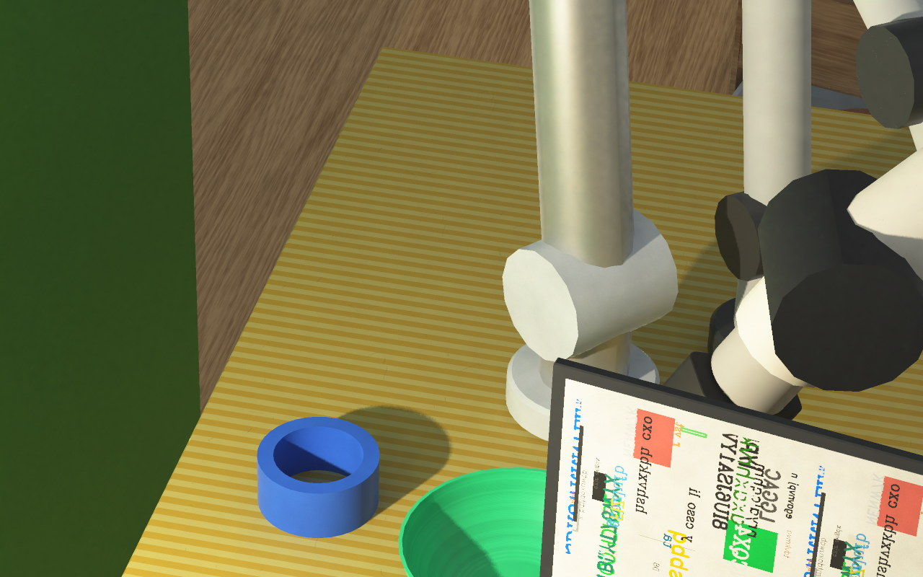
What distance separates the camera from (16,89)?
7.984 feet

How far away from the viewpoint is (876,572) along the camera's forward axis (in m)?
1.678

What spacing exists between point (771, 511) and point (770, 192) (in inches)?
27.56

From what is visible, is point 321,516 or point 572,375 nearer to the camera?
point 572,375

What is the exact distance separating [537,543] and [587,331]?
0.609ft

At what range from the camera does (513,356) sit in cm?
240.0

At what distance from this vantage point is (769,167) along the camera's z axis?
2.333 metres

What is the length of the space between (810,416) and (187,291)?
97.3 cm

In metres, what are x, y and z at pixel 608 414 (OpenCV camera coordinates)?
(0.093, 0.080, 1.694)

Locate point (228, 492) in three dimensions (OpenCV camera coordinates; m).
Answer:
(-0.198, 0.174, 2.283)

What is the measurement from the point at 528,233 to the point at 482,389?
0.847 ft

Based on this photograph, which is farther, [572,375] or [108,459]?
[108,459]

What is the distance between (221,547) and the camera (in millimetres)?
2224

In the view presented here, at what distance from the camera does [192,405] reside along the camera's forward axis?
127.11 inches

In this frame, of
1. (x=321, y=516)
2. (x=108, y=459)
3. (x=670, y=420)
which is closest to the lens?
(x=670, y=420)

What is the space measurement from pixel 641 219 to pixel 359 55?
2021 millimetres

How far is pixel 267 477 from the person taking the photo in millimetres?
2225

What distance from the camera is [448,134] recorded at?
9.067 feet

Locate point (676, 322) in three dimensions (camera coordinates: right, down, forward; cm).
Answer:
(20.1, 3.2, 250.5)

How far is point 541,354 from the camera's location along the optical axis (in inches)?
91.33

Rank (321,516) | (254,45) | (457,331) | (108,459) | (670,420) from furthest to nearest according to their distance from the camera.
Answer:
(254,45) > (108,459) > (457,331) > (321,516) > (670,420)

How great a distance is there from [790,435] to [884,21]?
0.470 m
